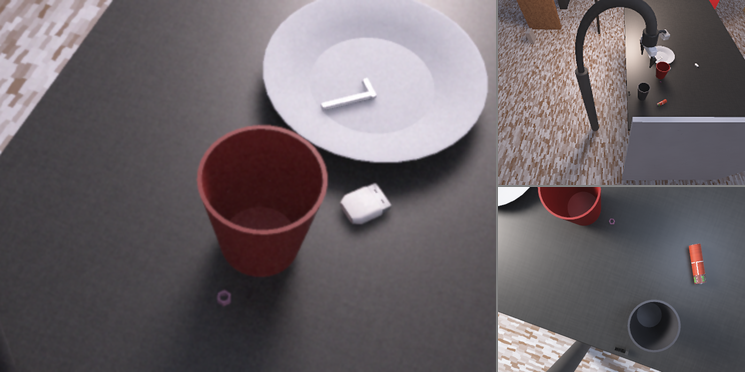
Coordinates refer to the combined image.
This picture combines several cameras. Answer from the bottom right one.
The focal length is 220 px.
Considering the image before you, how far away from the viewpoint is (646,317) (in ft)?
1.35

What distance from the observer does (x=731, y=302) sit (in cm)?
40.6

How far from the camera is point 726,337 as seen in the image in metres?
0.41

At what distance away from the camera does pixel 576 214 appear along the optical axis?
16.54 inches

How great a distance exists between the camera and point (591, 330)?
16.58 inches

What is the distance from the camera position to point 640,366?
1.35 meters

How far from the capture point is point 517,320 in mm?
1399

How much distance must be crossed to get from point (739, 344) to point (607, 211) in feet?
1.15

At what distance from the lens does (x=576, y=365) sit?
99.5 cm

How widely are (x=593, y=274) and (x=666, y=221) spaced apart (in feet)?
0.55

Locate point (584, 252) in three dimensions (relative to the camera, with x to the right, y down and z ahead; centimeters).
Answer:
(-6.8, -5.1, 42.3)

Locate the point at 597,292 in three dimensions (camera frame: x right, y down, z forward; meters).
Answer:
(-0.045, 0.025, 0.421)
